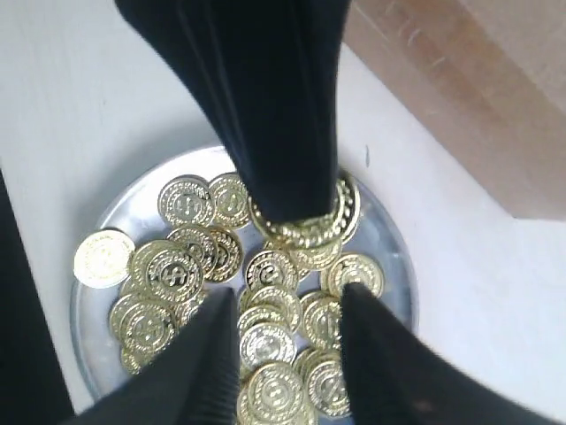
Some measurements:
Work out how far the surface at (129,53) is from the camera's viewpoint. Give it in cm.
Approximately 27.4 cm.

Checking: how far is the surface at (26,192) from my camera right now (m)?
Somewhere near 0.266 m.

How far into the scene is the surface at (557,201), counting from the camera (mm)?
Approximately 228 mm.

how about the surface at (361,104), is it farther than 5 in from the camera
yes

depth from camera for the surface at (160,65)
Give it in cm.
The camera is 27.6 cm from the surface at (160,65).

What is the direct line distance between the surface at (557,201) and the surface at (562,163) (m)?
Close to 0.034 m.

